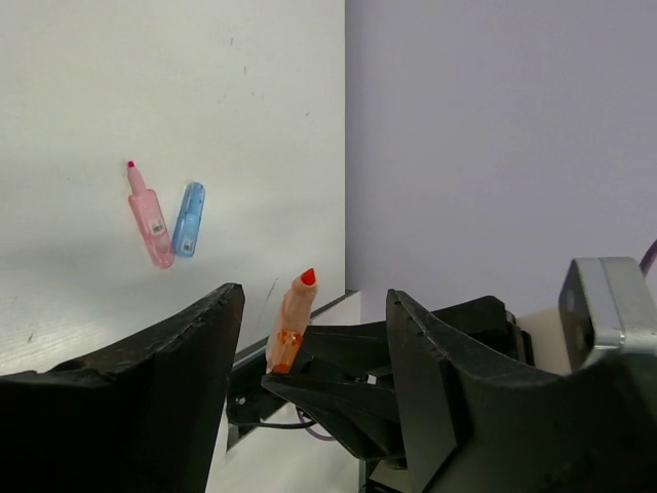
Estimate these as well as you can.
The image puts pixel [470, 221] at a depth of 71 cm.
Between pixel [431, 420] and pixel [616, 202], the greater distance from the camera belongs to pixel [616, 202].
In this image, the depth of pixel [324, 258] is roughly 73 cm.
